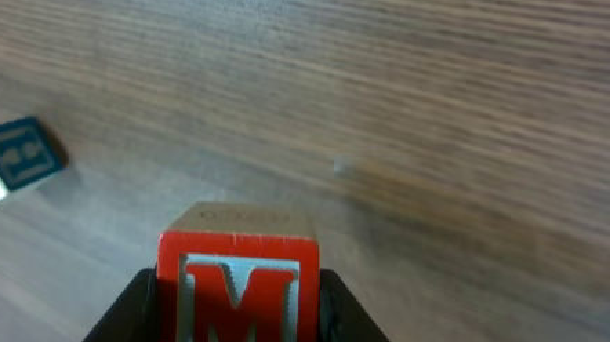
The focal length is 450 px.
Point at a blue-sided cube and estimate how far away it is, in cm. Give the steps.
Position in the image: (26, 162)
Edge pixels: (6, 123), (35, 181)
Span in the image = sqrt((35 - 6)^2 + (181 - 123)^2) = 65 px
True span: about 2.8 cm
Distance = focal length * true span / span in the image = 450 * 2.8 / 65 = 19.4 cm
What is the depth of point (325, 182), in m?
0.15
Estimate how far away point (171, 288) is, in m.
0.08
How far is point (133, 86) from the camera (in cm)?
17.4
